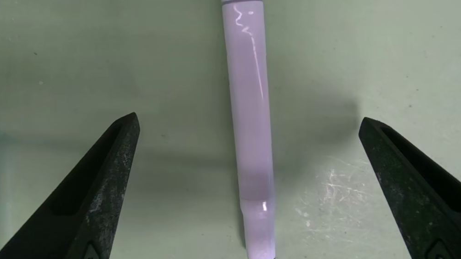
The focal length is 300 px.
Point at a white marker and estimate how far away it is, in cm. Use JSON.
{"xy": [249, 105], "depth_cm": 12.1}
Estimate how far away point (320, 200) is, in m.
0.144
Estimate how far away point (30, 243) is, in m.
0.066
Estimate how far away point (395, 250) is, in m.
0.149
